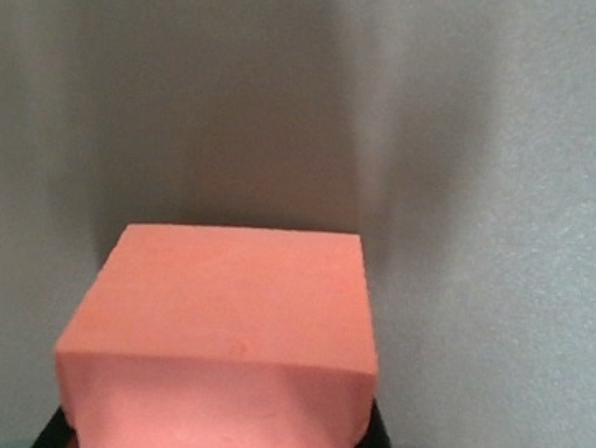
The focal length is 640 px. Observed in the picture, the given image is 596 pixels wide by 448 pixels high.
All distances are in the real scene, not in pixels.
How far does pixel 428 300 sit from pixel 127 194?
0.287 feet

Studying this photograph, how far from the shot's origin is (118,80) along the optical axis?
0.167 meters

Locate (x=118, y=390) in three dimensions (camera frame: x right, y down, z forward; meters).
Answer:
(-0.034, 0.031, 0.120)

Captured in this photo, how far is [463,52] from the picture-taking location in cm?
14.9

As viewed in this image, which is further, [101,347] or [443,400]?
[443,400]

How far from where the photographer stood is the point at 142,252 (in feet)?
0.499

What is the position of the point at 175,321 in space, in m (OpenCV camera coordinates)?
(-0.024, 0.019, 0.126)

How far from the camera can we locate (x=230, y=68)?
0.160m

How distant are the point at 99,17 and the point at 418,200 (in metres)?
0.095

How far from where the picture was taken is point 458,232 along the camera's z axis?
0.165 meters

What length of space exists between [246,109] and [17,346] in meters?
0.114

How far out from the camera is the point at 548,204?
15.8 centimetres

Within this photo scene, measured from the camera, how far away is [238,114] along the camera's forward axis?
6.46 inches

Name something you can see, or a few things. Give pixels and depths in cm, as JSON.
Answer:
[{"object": "orange block", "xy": [215, 420], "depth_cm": 12.1}]

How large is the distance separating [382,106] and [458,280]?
50 mm

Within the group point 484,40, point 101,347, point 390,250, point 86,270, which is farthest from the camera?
point 86,270

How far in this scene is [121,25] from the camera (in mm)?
162

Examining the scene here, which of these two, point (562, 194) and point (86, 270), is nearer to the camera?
point (562, 194)
